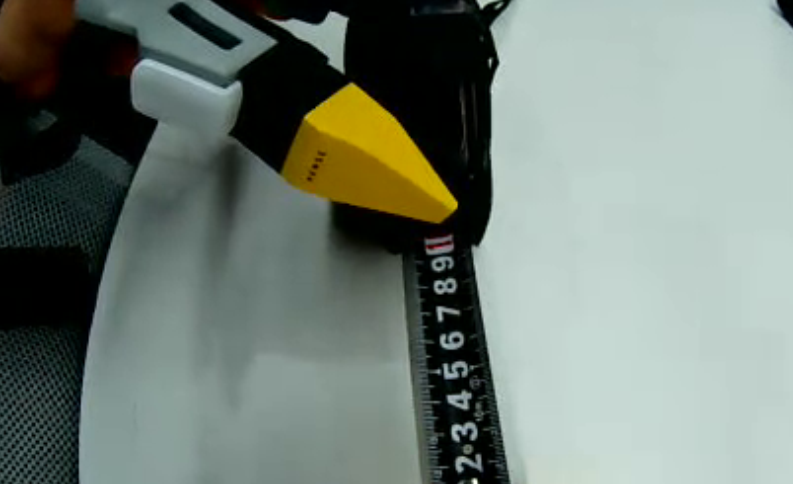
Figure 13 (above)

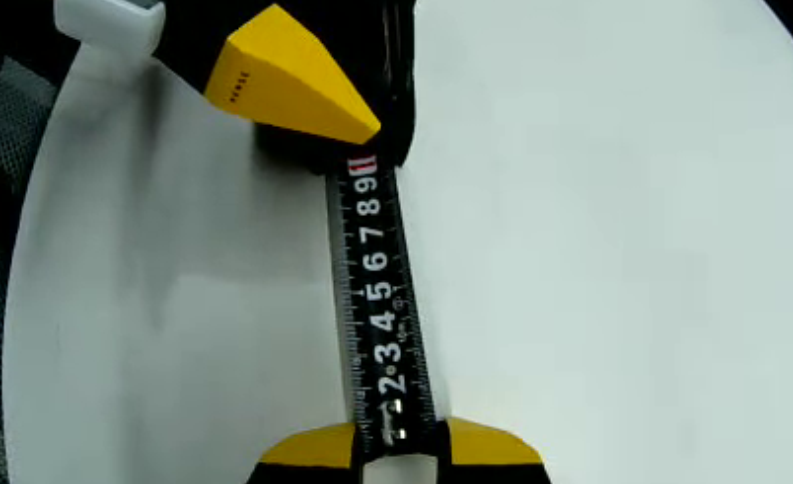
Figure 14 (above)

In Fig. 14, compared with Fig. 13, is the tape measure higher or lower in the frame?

higher

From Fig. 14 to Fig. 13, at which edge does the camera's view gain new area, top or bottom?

top

